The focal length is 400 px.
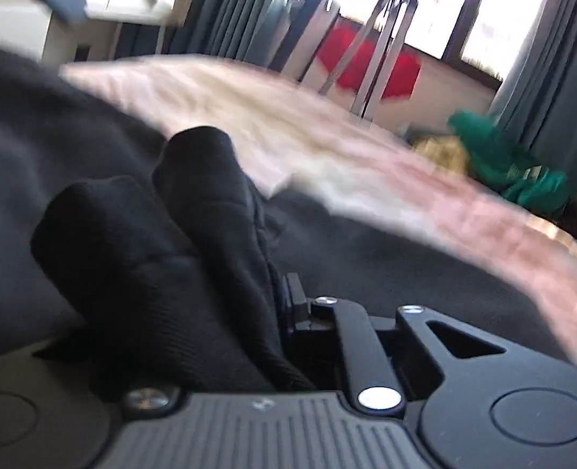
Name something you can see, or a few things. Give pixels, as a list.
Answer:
- bed [365,158]
- black trousers [173,244]

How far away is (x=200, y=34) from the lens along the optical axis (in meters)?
1.78

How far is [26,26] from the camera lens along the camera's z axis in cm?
90.5

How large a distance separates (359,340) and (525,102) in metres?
1.74

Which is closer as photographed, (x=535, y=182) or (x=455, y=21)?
(x=535, y=182)

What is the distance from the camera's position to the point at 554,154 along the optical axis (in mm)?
1430

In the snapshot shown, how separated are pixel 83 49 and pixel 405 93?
1.54m

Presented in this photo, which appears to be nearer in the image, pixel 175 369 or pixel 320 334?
pixel 175 369

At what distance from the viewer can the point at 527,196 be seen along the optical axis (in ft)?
3.99

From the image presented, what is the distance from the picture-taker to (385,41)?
3.633ft

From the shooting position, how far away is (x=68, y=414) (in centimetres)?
5.1

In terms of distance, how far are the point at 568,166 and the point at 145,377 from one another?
1890mm

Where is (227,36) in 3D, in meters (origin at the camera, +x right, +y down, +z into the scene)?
(-0.292, -0.953, 1.728)

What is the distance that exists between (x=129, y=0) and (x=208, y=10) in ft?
1.45

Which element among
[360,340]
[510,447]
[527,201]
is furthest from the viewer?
[527,201]

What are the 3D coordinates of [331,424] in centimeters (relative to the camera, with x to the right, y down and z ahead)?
(0.7, 2.9, 5.6)

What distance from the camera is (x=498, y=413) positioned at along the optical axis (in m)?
0.05

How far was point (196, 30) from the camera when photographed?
177.2 cm
